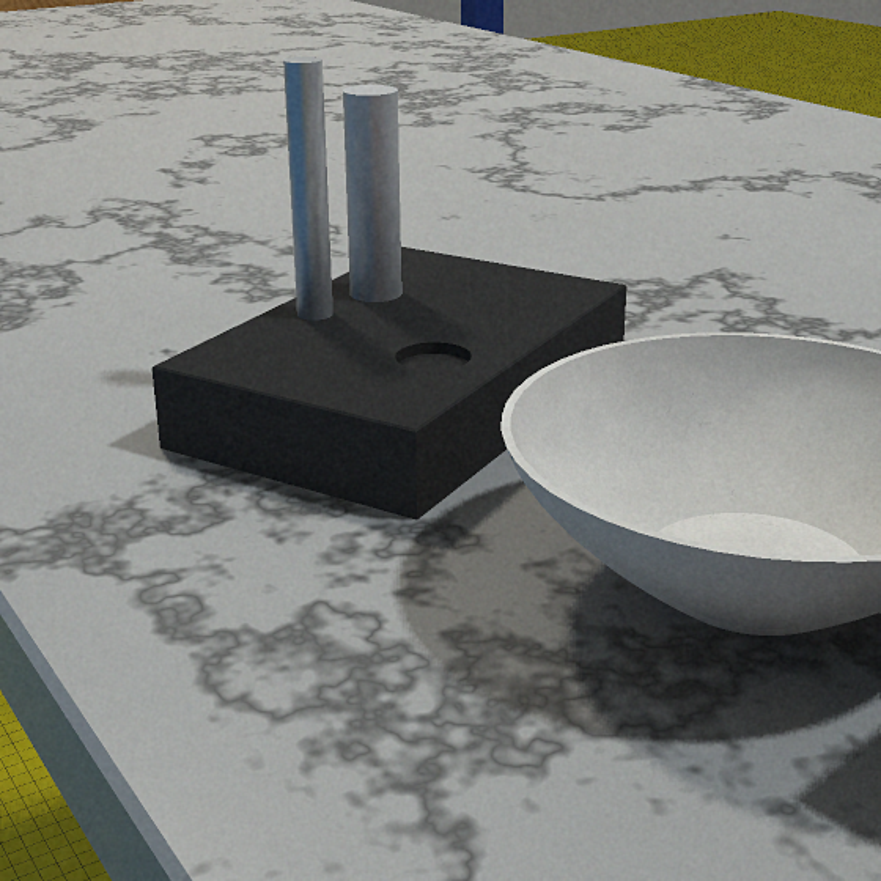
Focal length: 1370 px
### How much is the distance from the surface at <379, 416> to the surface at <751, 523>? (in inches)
3

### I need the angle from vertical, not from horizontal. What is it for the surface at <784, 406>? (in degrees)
41

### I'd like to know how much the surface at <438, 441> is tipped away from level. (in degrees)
90

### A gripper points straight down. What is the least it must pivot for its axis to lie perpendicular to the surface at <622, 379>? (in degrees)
57

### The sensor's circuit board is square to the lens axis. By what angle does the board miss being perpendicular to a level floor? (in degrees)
25

